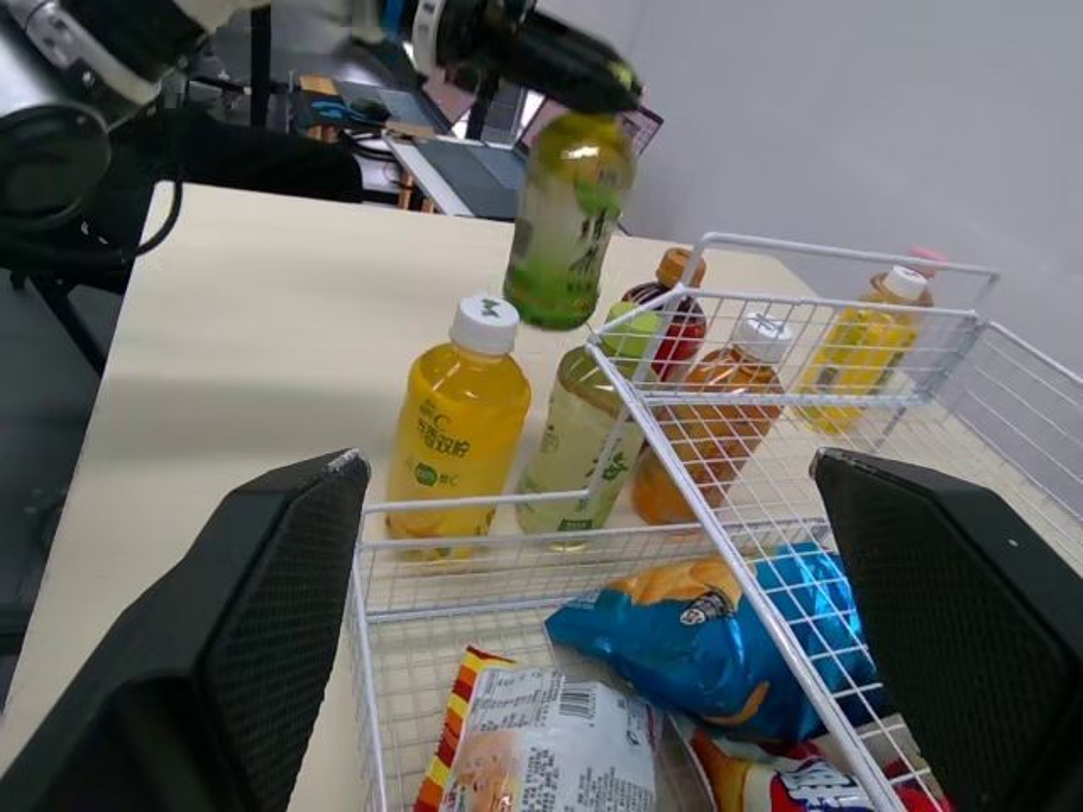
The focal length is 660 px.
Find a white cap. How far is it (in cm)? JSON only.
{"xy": [486, 320], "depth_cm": 30.2}
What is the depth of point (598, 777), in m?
0.25
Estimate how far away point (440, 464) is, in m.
0.32
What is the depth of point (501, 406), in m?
0.32
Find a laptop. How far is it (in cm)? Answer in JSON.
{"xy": [483, 173], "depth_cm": 122.1}
